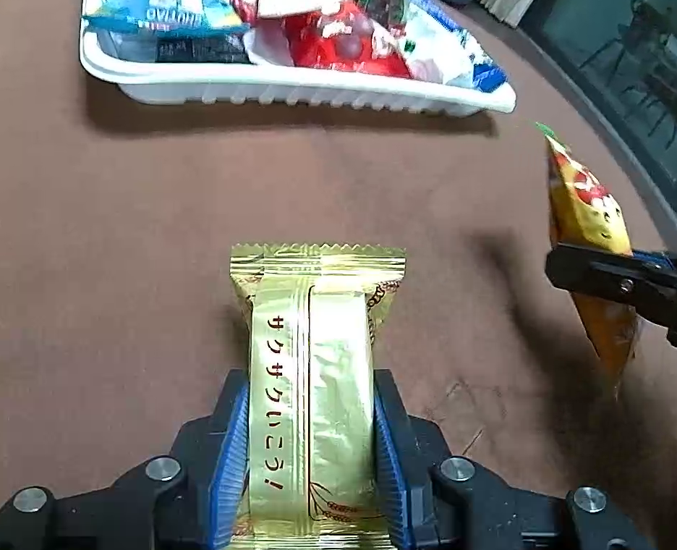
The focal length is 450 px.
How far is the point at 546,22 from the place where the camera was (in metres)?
2.192

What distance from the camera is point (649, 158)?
194.7cm

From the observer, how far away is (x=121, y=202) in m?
0.134

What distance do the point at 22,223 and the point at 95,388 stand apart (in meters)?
0.061

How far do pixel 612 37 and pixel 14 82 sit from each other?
2.901 meters

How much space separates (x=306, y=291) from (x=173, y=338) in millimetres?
40

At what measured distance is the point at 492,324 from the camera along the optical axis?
6.47 inches

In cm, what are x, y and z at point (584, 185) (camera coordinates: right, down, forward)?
(9.4, -3.3, 14.9)

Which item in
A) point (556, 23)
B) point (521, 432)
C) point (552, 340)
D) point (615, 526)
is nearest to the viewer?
point (615, 526)

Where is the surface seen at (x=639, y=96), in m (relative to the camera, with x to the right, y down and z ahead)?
(1.789, -1.029, 2.016)

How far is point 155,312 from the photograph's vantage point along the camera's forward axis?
0.393ft

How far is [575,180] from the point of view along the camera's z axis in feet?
0.493

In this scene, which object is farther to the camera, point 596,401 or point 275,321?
point 596,401

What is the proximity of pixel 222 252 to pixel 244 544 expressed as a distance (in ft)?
0.290

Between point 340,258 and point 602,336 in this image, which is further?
point 602,336

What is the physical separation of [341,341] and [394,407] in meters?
0.022

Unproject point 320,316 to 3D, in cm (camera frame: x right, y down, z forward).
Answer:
(-0.5, 1.1, 11.3)

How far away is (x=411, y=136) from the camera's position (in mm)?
214

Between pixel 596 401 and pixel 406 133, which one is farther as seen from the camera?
pixel 406 133

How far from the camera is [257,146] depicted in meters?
0.170

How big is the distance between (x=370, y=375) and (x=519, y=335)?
0.089m

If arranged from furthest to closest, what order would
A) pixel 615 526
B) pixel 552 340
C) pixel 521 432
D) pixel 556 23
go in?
1. pixel 556 23
2. pixel 552 340
3. pixel 521 432
4. pixel 615 526

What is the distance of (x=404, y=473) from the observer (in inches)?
3.01
